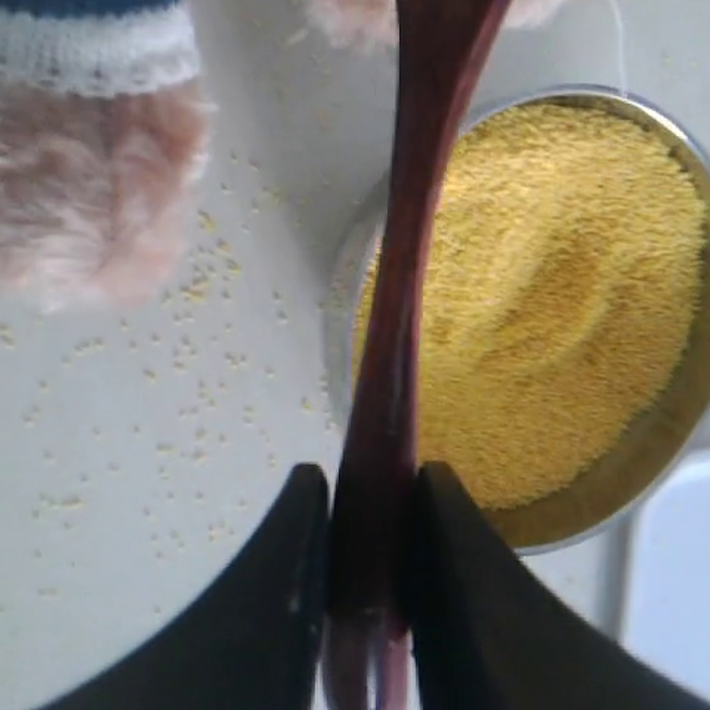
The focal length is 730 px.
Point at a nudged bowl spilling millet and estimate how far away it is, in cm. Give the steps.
Pixel: (564, 274)
Edges: (527, 502), (592, 109)
Apparent size = √((592 - 527)² + (502 - 109)²) = 398 px
Real size ≈ 12.8 cm
Distance from the camera = focal length × real size / apparent size = 730 × 12.8 / 398 = 23.5 cm
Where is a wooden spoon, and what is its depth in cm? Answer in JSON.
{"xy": [445, 36], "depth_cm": 10.5}
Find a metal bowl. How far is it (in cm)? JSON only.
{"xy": [620, 479], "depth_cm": 24.8}
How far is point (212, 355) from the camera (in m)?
0.24
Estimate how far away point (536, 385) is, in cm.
24.7
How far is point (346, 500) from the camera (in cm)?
10.4
